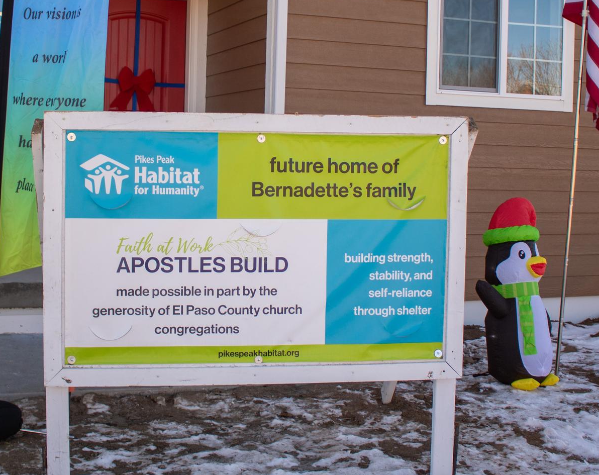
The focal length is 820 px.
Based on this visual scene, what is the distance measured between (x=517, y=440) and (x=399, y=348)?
107cm

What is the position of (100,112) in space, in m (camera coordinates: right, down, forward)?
(-0.83, -0.53, 3.50)

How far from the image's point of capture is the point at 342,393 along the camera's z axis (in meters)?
5.00

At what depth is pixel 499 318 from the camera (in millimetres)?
5284

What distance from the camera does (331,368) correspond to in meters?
3.65

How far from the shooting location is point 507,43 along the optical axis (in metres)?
6.95

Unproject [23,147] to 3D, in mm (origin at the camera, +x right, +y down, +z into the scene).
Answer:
(-1294, -430, 3961)

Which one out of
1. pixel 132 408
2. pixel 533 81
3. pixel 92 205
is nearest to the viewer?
pixel 92 205

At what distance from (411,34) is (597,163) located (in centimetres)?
220

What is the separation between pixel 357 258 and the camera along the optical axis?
12.0 ft

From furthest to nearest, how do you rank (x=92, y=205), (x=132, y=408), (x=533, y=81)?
1. (x=533, y=81)
2. (x=132, y=408)
3. (x=92, y=205)

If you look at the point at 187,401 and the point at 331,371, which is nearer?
the point at 331,371

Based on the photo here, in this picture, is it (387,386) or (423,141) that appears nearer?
(423,141)

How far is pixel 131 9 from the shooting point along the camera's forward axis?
783 cm

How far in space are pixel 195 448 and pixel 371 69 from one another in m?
3.68

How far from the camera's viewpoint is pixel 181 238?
3.57 metres

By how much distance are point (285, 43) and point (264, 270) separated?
3267 millimetres

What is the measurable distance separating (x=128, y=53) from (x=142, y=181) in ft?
15.7

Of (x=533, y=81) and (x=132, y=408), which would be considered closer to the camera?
(x=132, y=408)

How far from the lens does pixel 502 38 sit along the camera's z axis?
272 inches

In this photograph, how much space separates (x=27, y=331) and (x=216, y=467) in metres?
1.95

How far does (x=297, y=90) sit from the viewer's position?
21.3 feet

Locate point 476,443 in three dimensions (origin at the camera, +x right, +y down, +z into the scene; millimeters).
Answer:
(915, 1063, 4239)
